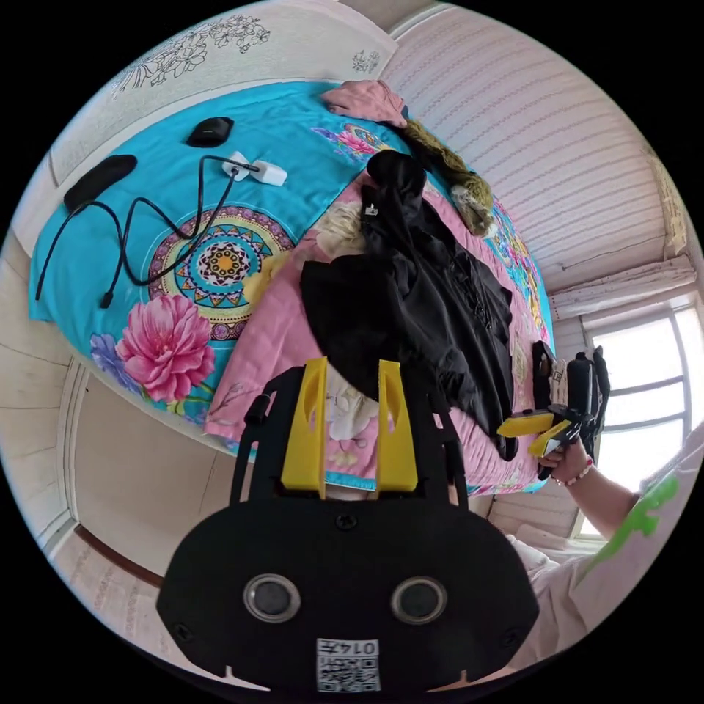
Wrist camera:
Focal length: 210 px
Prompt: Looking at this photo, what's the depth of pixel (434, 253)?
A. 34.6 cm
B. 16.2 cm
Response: A

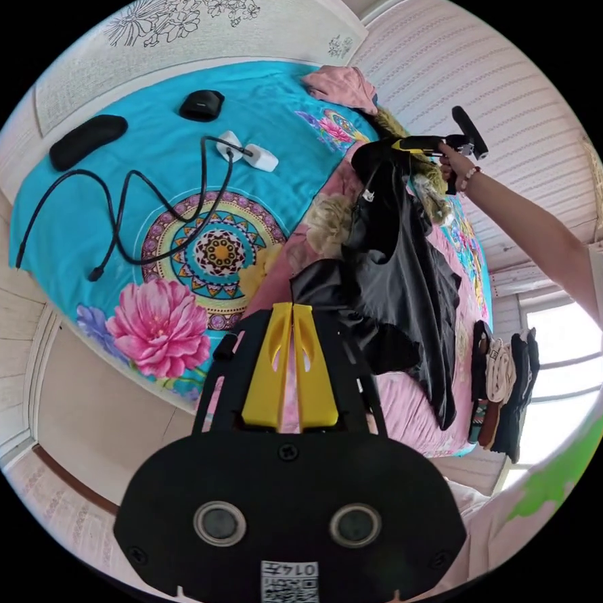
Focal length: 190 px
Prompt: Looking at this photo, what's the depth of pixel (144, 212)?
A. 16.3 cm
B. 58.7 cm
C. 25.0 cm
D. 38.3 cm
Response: A

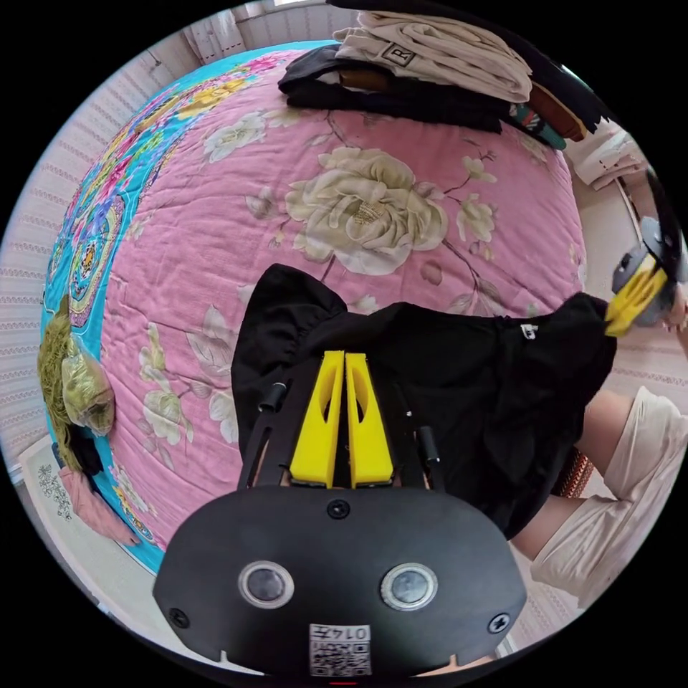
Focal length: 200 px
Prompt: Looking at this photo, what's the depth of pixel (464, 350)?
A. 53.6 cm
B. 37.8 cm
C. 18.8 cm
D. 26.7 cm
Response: C

